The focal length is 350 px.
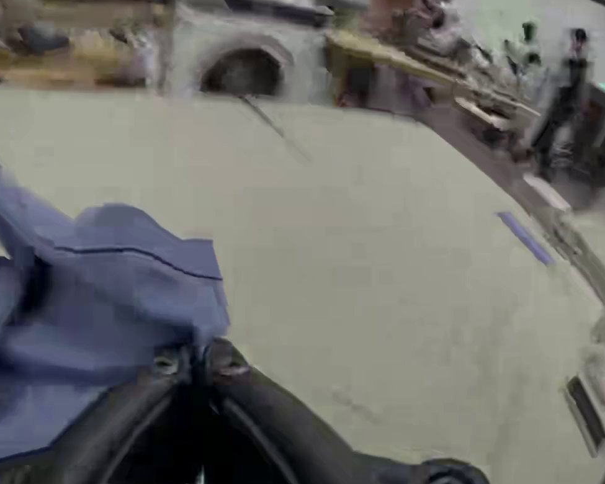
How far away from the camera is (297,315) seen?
411 millimetres

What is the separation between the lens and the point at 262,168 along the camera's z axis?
63.6 cm

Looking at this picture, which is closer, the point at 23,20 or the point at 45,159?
the point at 45,159

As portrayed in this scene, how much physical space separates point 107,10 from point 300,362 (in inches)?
47.38

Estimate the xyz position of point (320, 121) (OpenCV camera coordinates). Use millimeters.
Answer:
(58, -317, 921)

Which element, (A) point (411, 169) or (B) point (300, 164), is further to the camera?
(A) point (411, 169)

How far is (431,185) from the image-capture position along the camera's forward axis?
838 millimetres

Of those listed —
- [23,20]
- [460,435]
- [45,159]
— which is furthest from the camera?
[23,20]

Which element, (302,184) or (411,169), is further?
(411,169)

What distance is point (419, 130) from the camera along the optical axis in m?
1.19

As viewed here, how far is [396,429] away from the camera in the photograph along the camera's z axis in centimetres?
34.6

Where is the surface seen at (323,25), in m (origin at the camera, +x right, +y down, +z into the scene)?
(0.128, -0.817, 1.210)

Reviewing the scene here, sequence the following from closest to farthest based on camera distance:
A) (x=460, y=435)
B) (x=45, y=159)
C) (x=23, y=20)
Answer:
1. (x=460, y=435)
2. (x=45, y=159)
3. (x=23, y=20)

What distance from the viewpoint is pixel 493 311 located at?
553 mm

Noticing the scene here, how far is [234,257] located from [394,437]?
286 millimetres

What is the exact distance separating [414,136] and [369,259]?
0.72m

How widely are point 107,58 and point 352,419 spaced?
5.331ft

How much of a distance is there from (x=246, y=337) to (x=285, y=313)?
6.1 centimetres

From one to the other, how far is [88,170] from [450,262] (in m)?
0.62

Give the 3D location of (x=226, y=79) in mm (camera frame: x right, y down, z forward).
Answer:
(-270, -622, 1230)

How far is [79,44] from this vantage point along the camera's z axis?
1337mm

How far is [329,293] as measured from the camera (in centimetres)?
45.8

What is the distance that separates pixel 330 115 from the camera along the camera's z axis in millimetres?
989
